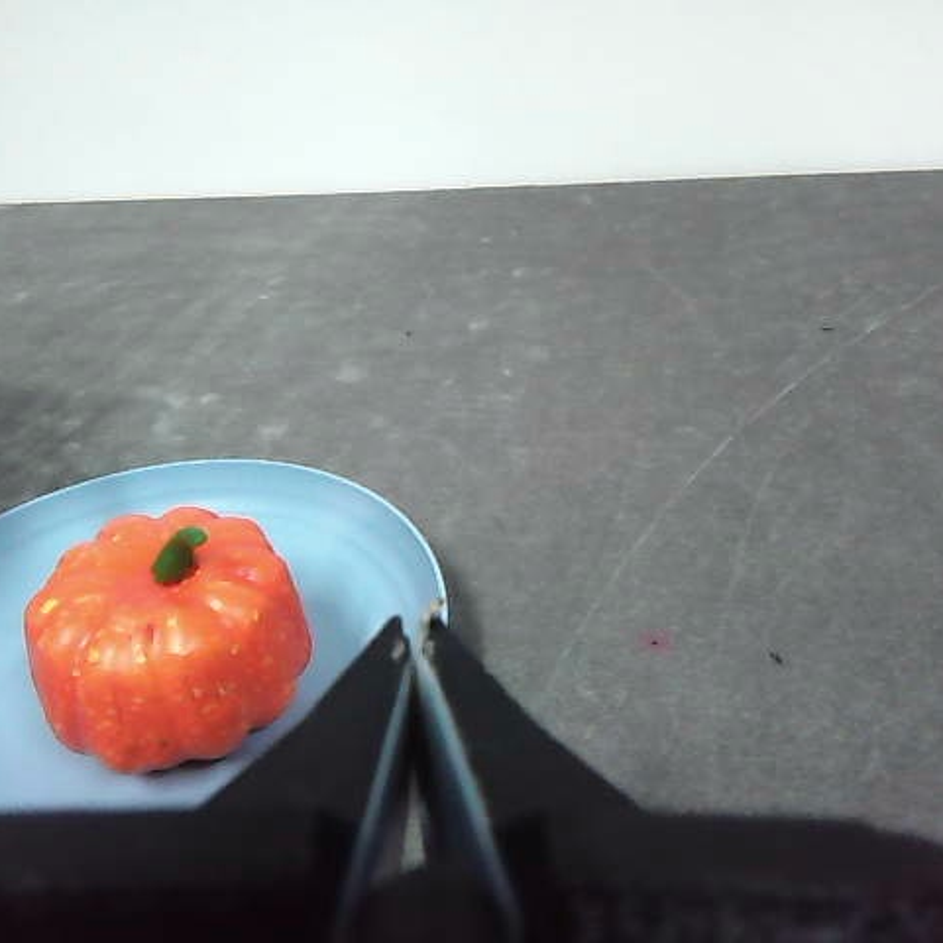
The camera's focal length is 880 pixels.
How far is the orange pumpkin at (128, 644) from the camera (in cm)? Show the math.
Real size: about 7.4 cm
Endpoints: (32, 664), (302, 610)
Apparent size = sqrt((302 - 32)^2 + (664 - 610)^2) = 275 px
Depth = focal length * real size / apparent size = 880 * 7.4 / 275 = 23.7 cm
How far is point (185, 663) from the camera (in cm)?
23.3
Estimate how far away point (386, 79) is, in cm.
71.4
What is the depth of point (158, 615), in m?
0.239
